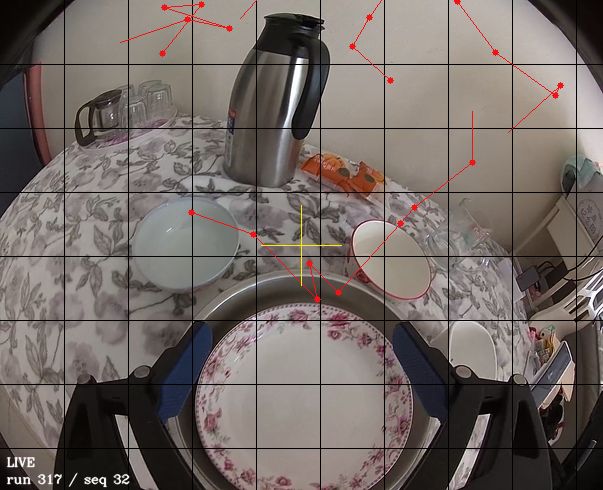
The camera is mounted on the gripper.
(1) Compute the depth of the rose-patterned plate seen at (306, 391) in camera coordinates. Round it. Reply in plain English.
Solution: 0.18 m from the camera.
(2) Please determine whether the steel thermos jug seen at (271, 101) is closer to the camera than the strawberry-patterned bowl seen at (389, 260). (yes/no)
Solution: Yes
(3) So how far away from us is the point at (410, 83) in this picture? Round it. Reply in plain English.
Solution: The depth is 0.34 m.
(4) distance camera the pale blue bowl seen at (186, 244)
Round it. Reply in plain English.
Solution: The camera is 0.24 m from the pale blue bowl seen at (186, 244).
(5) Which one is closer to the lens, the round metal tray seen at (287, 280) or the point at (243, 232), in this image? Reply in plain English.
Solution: Pretty sure it's the round metal tray seen at (287, 280).
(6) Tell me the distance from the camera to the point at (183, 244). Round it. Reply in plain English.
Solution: 0.23 m, roughly.
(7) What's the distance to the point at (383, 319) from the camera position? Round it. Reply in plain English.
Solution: It's 0.22 m away.
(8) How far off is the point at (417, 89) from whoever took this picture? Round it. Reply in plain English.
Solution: Roughly 0.34 m from the viewpoint.
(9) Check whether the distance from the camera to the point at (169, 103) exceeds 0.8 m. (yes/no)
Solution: No
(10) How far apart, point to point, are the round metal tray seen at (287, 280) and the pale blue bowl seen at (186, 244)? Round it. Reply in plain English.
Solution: Looks like 0.12 m.
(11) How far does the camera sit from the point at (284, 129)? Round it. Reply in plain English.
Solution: Estimated at 0.28 m.
